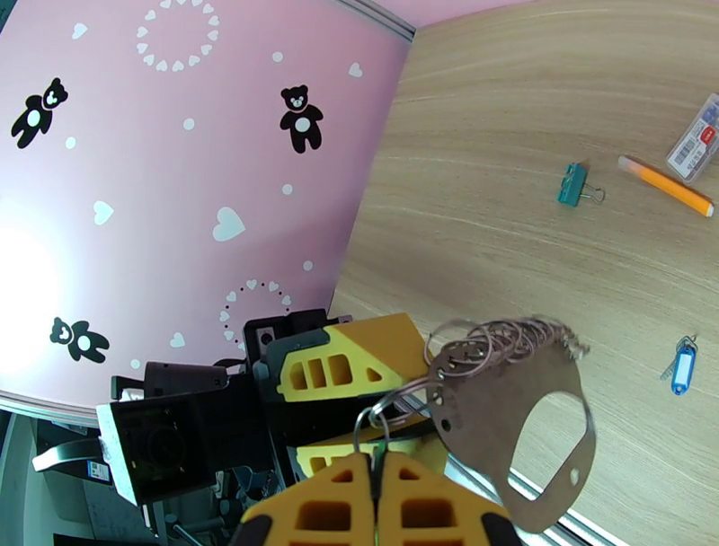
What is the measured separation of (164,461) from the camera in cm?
11.6

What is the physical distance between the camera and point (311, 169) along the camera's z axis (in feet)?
2.577

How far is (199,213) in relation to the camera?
68.7cm

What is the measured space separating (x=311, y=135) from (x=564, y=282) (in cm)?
59.9

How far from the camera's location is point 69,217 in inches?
21.09

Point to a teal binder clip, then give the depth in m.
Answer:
[572,185], 0.394 m

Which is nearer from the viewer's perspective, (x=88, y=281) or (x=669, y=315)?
(x=669, y=315)

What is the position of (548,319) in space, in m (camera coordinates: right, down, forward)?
(0.209, 0.043, 0.412)

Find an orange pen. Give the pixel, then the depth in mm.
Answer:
(665,185), 294 mm

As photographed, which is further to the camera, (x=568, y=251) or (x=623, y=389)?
(x=568, y=251)

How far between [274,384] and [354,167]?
749 millimetres

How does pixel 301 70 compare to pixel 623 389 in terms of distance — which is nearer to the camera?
pixel 623 389

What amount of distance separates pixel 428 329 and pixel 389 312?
0.101 m

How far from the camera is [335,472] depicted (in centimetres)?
7.8

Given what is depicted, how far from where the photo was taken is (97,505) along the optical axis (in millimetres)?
2027

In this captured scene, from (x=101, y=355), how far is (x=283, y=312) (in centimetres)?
44.0

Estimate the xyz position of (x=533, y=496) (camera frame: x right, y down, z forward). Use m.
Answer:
(0.198, 0.261, 0.373)

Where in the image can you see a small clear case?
[696,139]

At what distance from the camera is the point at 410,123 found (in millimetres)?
690

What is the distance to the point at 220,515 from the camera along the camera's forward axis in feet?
7.798
